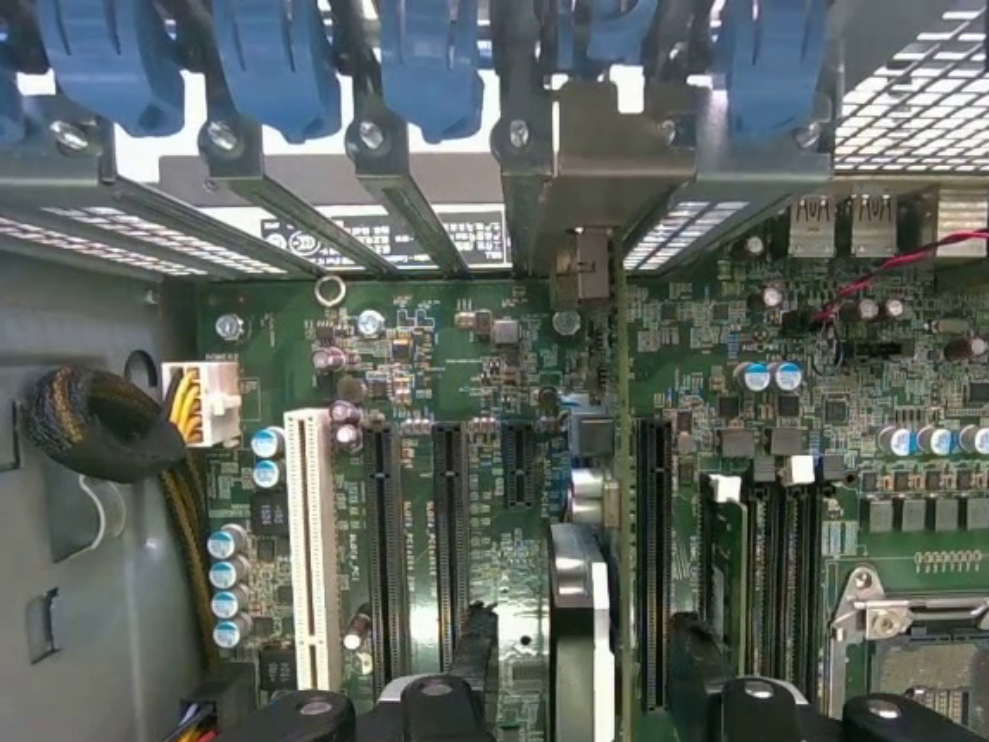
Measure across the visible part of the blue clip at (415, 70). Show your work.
Physical size ~ 1.1 cm
Edges: (381, 72), (476, 68)
Size in pixels = sqrt((476 - 381)**2 + (72 - 68)**2) = 95 px
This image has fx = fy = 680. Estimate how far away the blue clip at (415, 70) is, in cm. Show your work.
Depth = focal length * physical size / size in pixels = 680 * 1.1 / 95 = 7.9 cm
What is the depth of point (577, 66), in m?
0.090
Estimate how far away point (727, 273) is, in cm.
20.5
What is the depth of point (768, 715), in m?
0.096
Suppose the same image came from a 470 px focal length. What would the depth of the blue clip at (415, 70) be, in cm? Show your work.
Depth = focal length * physical size / size in pixels = 470 * 1.1 / 95 = 5.4 cm
